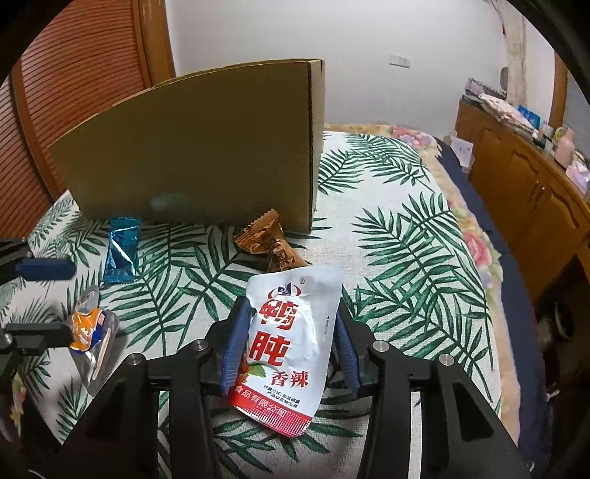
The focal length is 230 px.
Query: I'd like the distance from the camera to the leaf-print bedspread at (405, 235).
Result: Approximately 7 inches
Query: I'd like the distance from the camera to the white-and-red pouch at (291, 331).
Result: Approximately 4 inches
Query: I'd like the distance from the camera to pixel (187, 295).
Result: Approximately 6 inches
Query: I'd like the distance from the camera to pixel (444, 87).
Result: Approximately 47 inches
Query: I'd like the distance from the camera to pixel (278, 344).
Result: Approximately 4 inches
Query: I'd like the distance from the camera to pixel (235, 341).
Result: Approximately 3 inches
